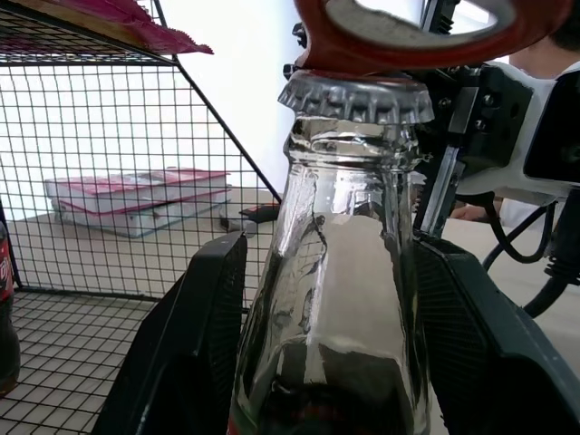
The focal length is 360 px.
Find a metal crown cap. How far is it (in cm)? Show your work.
Location: (367, 100)
Edges: (281, 91), (430, 105)
Span in pixels = √((430 − 281)² + (105 − 91)²) = 150 px
Actual span ≈ 3.1 cm
Distance from the camera = focal length × actual span ÷ span in pixels = 360 × 3.1 ÷ 150 = 7.4 cm
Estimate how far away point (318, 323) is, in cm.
7.6
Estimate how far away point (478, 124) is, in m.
0.134
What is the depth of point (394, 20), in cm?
6.0
